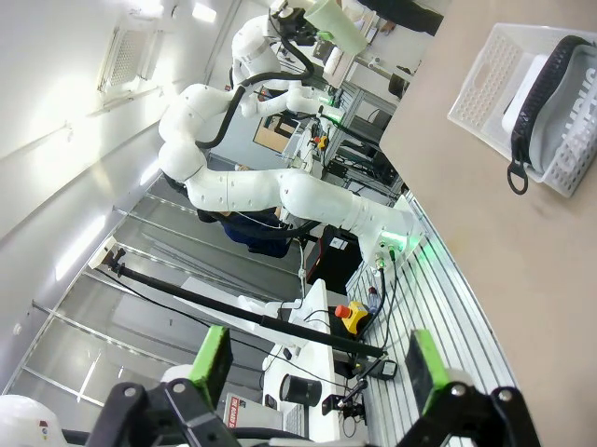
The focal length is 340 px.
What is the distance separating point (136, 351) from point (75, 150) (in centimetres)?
213.4

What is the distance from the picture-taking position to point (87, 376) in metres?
2.70

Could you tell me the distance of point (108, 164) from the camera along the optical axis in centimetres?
360.5

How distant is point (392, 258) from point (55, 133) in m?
3.03

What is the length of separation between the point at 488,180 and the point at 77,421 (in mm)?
3482

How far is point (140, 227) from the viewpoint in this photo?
4.18 metres

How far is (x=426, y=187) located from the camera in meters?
0.80

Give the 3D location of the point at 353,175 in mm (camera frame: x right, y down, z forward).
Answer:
(440, -432, 2446)

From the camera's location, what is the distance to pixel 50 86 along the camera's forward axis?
2.18 metres

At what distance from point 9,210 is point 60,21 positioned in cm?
164.4

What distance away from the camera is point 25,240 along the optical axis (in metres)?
2.45

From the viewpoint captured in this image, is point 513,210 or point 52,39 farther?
point 52,39

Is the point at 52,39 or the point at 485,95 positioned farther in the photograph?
the point at 52,39

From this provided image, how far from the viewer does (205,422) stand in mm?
83

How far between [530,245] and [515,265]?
0.04m

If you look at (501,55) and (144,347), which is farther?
(144,347)

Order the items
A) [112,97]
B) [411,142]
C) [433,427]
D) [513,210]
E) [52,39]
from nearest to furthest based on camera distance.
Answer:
1. [433,427]
2. [513,210]
3. [411,142]
4. [52,39]
5. [112,97]

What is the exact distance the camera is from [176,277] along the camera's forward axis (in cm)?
392.7

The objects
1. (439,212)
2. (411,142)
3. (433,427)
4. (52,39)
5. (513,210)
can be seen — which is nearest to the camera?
(433,427)

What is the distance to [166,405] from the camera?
0.299 feet

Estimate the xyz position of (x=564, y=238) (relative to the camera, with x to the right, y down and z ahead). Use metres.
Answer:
(0.341, 0.006, 0.330)

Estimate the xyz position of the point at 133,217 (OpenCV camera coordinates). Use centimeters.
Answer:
(-213.5, -22.7, 422.9)

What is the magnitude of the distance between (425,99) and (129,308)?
3.55 m
